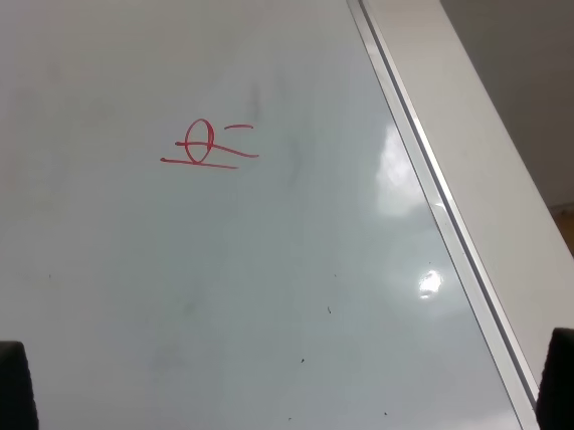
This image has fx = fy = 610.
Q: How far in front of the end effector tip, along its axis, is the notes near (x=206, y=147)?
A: 38.0 cm.
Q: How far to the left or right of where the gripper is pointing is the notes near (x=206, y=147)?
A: Left 4.6 cm.
